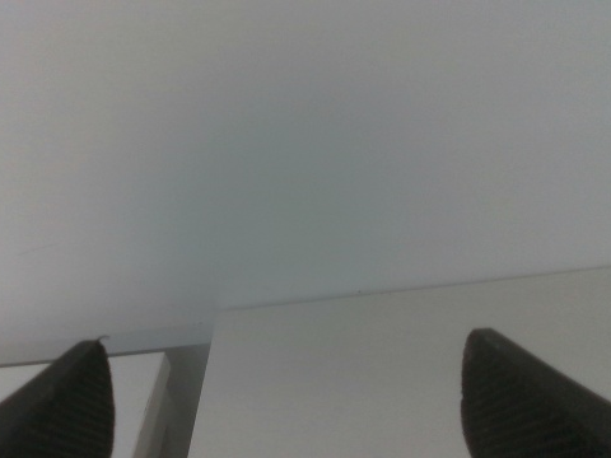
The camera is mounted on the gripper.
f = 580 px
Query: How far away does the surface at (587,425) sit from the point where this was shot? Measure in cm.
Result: 8.3 cm.
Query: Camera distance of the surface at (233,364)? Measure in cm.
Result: 61.2 cm.
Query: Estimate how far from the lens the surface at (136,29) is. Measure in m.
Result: 0.515 m.
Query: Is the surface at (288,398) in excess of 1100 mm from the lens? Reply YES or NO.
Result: NO.
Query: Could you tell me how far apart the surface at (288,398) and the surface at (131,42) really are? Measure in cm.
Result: 36.8 cm.
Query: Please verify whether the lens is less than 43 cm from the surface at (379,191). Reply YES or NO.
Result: NO.
